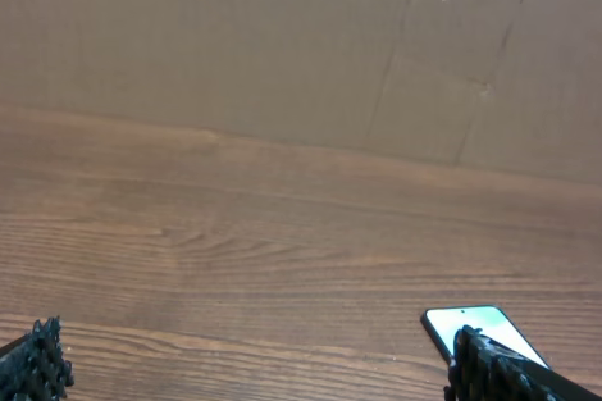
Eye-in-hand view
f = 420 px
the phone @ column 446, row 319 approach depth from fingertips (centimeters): 20
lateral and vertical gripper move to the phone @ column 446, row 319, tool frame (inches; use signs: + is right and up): 6, -7
